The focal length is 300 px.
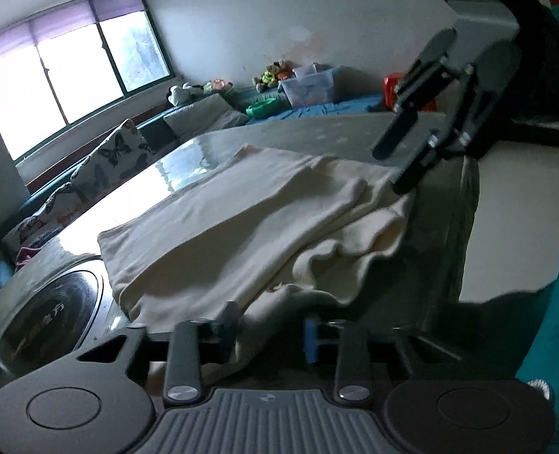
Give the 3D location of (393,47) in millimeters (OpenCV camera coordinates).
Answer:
(838, -1308, 1722)

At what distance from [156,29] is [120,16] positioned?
49.8cm

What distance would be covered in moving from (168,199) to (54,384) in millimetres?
405

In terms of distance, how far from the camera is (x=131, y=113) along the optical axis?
2.618 m

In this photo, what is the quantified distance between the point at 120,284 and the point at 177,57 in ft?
11.361

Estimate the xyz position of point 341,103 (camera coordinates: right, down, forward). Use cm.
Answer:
(44.9, -89.2, 195.1)

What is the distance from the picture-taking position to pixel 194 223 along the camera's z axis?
1.064 ft

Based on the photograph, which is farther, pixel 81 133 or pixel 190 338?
pixel 81 133

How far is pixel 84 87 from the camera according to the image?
2269 millimetres

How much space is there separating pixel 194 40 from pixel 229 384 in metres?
3.345

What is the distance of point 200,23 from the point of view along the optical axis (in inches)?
94.51

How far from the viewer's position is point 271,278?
0.625 ft

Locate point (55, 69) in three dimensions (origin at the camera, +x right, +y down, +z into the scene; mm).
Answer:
(-2202, -1614, 1950)

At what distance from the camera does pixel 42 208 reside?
4.708 feet

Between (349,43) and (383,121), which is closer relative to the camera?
(383,121)

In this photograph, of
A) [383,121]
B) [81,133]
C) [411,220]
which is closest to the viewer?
[411,220]

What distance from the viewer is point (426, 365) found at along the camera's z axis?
65 mm

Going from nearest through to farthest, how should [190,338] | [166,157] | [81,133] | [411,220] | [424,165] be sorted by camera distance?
[190,338] → [424,165] → [411,220] → [166,157] → [81,133]

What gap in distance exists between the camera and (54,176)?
69.55 inches

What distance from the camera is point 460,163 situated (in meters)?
0.280

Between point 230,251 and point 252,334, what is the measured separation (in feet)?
0.324

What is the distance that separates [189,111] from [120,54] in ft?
4.636

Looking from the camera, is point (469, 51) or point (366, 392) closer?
point (366, 392)
